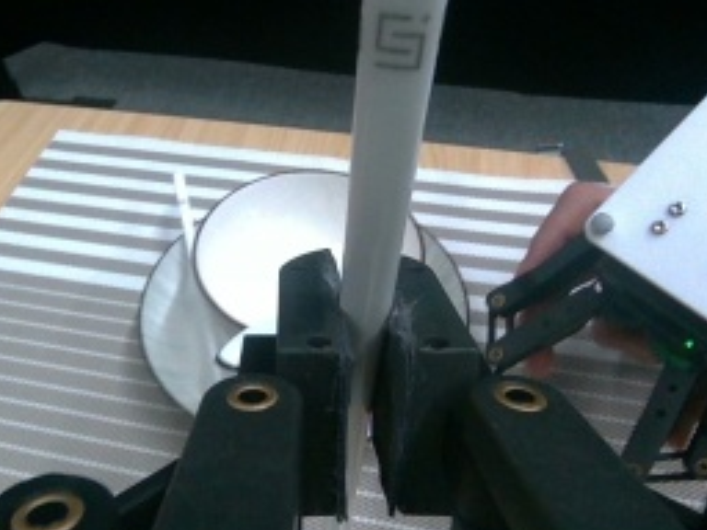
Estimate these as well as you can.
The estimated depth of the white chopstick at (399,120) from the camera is 67 mm.
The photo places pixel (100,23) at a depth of 1400 mm.
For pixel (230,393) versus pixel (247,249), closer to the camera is pixel (230,393).
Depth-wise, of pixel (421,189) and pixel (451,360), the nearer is pixel (451,360).
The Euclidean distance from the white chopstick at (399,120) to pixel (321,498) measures 52 mm.
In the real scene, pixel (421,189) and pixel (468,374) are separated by 369 mm, point to point.
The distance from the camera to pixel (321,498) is 82 mm.
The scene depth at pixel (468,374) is 80 mm.
